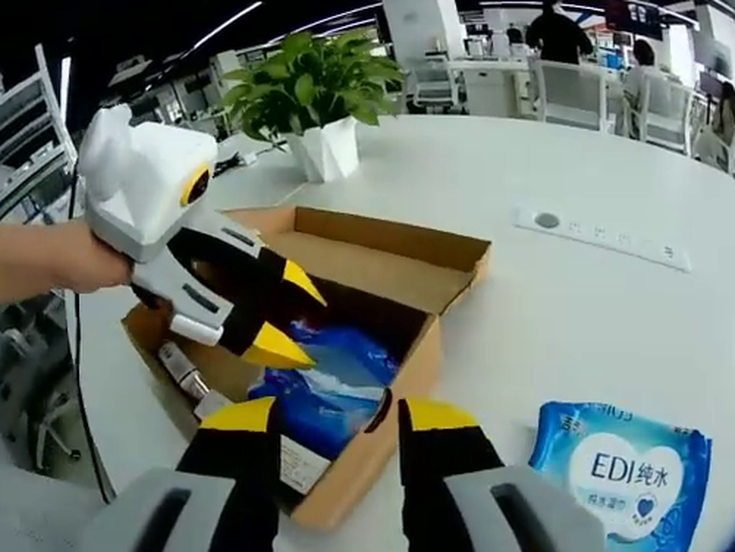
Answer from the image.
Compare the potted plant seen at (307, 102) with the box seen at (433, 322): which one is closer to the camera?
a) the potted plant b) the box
b)
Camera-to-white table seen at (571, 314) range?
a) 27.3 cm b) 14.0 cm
a)
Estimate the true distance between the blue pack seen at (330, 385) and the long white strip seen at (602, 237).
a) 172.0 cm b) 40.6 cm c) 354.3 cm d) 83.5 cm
b)
